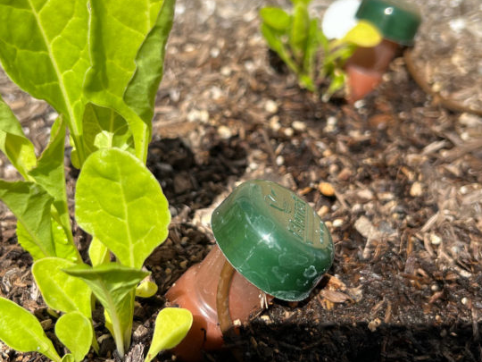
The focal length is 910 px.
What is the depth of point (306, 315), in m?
0.33
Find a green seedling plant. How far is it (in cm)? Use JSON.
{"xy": [86, 101], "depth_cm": 28.0}
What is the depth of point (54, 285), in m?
0.28
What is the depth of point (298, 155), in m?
0.42
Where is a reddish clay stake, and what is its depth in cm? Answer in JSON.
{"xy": [206, 303], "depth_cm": 31.5}
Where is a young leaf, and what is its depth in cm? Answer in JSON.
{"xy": [28, 4], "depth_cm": 26.6}
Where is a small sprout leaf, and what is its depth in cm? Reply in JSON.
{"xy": [122, 205], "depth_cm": 26.1}
